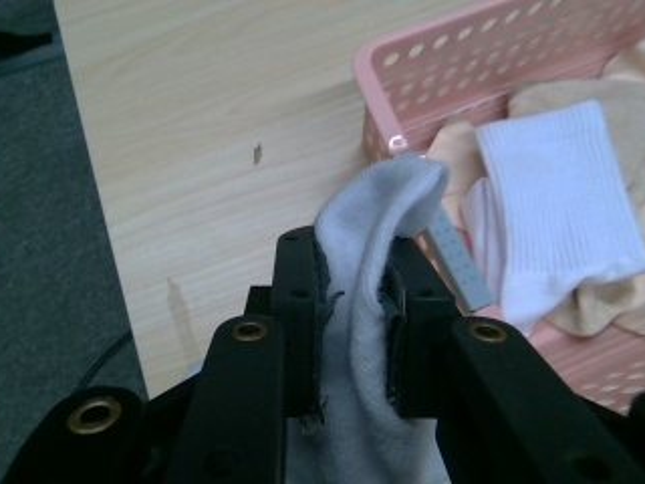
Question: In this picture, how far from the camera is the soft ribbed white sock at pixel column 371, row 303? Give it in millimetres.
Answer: Approximately 89 mm.

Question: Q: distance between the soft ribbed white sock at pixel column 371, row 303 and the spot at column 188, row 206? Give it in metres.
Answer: Approximately 0.229 m.

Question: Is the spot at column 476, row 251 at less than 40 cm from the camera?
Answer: Yes.

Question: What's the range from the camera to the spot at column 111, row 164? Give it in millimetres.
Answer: Approximately 303 mm.

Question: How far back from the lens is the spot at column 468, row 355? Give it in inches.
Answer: Approximately 2.7 in.

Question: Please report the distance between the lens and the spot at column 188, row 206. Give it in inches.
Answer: Approximately 11.5 in.

